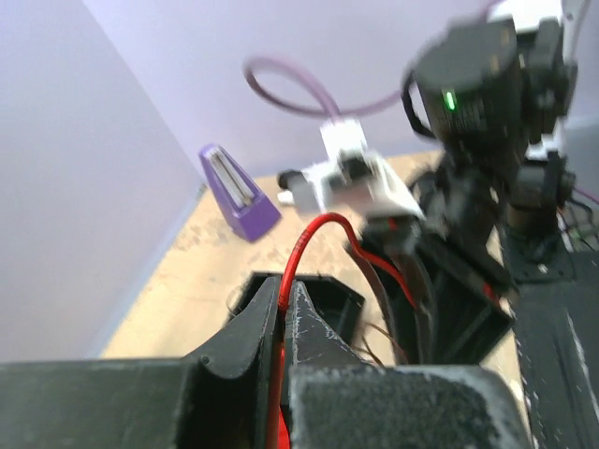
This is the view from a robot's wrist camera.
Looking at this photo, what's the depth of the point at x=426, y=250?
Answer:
Roughly 0.21 m from the viewpoint.
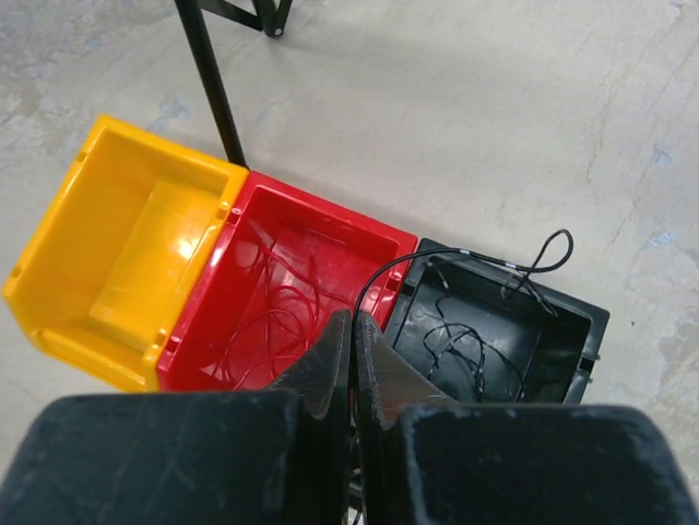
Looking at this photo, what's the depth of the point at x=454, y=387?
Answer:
Roughly 0.32 m from the viewpoint.
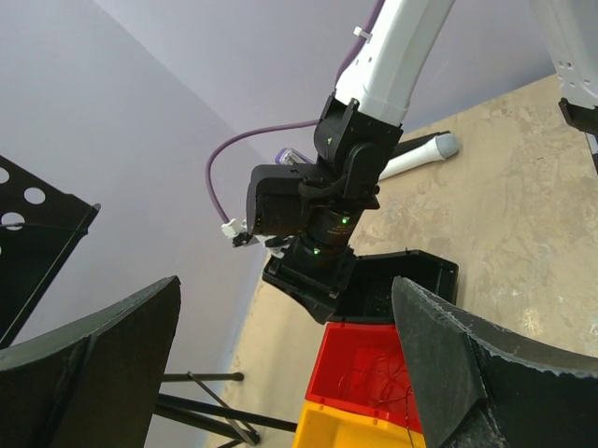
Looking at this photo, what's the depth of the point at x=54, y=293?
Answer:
Roughly 0.63 m from the viewpoint.
